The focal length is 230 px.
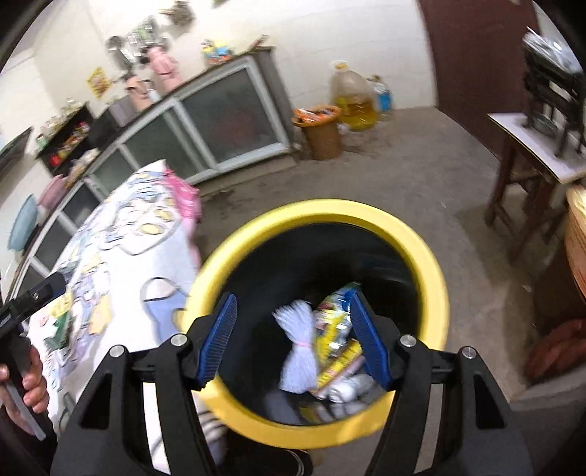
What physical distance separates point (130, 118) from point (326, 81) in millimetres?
1573

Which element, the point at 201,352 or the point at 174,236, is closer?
the point at 201,352

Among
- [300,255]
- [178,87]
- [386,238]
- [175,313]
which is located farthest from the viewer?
[178,87]

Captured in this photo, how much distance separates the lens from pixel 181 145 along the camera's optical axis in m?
1.186

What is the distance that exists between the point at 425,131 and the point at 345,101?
564 mm

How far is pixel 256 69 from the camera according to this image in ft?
2.813

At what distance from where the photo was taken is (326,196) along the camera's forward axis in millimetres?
1048

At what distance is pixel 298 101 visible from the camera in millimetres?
1476

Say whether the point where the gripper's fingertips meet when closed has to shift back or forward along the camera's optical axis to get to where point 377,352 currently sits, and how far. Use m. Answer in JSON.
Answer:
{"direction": "back", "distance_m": 0.057}

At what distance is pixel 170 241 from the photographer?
38.6cm

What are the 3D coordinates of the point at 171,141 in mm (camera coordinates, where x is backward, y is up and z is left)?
(-1159, 599, 755)

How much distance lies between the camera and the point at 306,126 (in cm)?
110.4

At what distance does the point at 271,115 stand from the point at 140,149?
922mm

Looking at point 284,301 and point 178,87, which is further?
point 178,87

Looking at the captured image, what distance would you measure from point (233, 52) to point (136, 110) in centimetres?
94.8

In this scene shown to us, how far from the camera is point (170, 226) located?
427 mm

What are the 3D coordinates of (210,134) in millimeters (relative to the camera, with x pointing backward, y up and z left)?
(-1160, 605, 485)

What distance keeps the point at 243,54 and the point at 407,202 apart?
1032mm

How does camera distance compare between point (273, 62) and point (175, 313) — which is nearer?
point (175, 313)

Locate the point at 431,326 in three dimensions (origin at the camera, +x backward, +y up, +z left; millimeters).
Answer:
(-145, -70, -110)

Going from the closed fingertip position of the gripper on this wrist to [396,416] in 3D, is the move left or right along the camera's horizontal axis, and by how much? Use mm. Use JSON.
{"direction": "right", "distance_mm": 27}

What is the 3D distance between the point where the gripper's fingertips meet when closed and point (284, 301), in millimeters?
218

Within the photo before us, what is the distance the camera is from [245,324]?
29.0 cm

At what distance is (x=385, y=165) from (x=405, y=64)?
984 millimetres

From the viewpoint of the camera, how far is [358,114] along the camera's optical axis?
1314 mm

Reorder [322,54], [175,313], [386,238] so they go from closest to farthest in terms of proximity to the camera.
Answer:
[386,238] → [175,313] → [322,54]

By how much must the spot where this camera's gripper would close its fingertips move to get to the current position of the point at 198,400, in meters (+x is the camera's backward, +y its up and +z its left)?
(-0.035, -0.124, 0.094)
